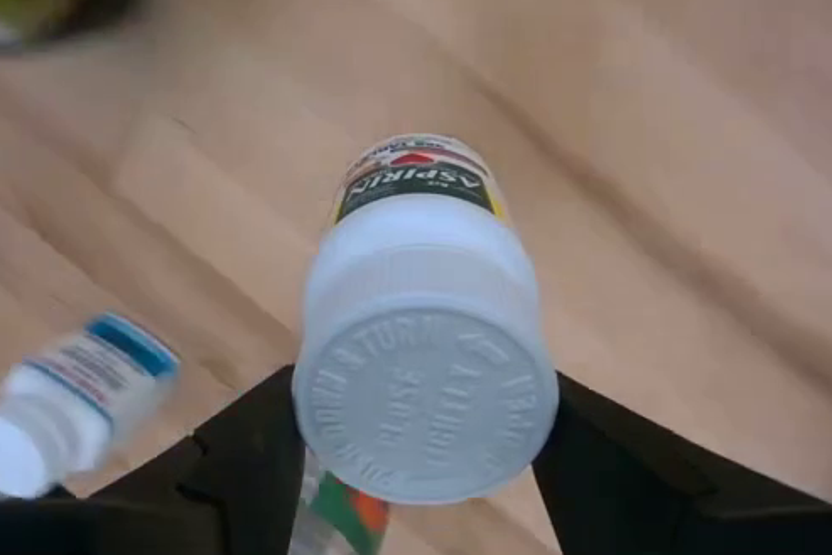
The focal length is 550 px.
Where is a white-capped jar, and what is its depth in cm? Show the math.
Pixel: (86, 388)
Endpoints: (24, 361), (109, 449)
Apparent size = √((109 − 24)² + (449 − 361)²) = 122 px
True size ≈ 5.2 cm
Depth = focal length × true size ÷ apparent size = 550 × 5.2 ÷ 122 = 23.4 cm
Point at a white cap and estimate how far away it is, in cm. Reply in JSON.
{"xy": [427, 378], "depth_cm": 8.6}
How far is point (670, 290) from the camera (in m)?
0.207
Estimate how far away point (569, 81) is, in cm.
18.9
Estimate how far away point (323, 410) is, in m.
0.089
